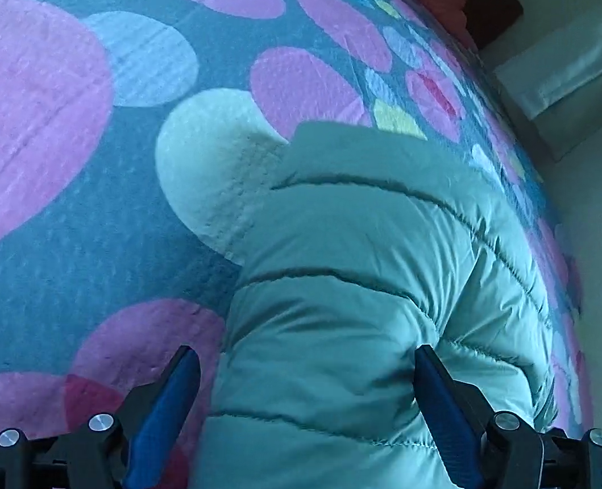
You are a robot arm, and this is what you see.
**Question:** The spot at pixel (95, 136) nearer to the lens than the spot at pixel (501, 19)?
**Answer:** Yes

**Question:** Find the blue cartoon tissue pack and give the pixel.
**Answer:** No blue cartoon tissue pack in this image

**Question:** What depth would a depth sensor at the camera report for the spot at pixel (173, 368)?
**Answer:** 9.2 centimetres

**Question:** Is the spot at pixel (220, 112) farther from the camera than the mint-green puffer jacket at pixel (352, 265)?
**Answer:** Yes

